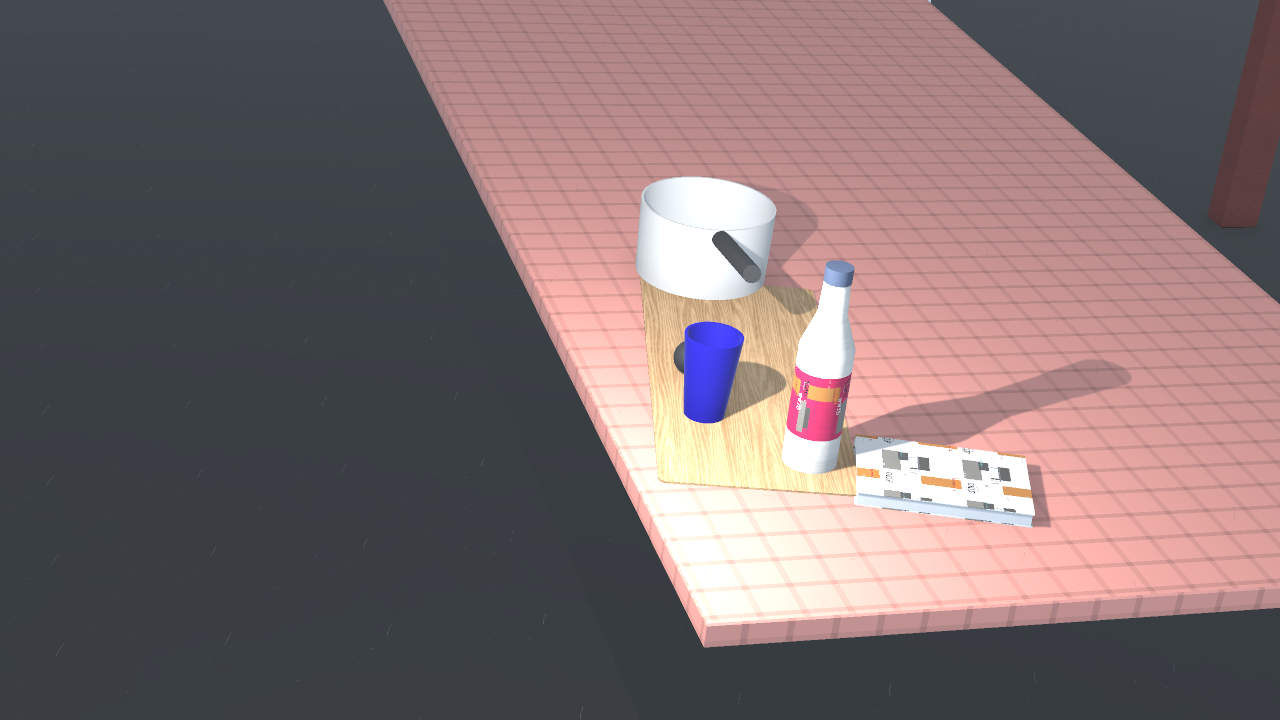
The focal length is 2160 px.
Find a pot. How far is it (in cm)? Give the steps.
Position in the image: (703, 250)
Opposite edges: (639, 229), (769, 247)
Apparent span = sqrt((769 - 639)**2 + (247 - 229)**2) = 131 px
Real span ~ 16.2 cm
Distance = focal length * real span / apparent span = 2160 * 16.2 / 131 = 267.1 cm
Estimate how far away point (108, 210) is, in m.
4.21
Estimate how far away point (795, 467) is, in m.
2.31
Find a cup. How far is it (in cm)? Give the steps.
Position in the image: (709, 369)
Opposite edges: (712, 422), (714, 322)
Apparent span = sqrt((714 - 712)**2 + (422 - 322)**2) = 100 px
Real span ~ 11.1 cm
Distance = focal length * real span / apparent span = 2160 * 11.1 / 100 = 239.8 cm
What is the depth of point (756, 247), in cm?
266.7
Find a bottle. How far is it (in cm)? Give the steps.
Position in the image: (822, 378)
Opposite edges: (806, 472), (841, 261)
Apparent span = sqrt((841 - 806)**2 + (472 - 261)**2) = 214 px
Real span ~ 23.7 cm
Distance = focal length * real span / apparent span = 2160 * 23.7 / 214 = 239.2 cm
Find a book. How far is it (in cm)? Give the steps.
Position in the image: (942, 481)
Opposite edges: (856, 469), (1030, 492)
Apparent span = sqrt((1030 - 856)**2 + (492 - 469)**2) = 176 px
Real span ~ 18.7 cm
Distance = focal length * real span / apparent span = 2160 * 18.7 / 176 = 229.5 cm
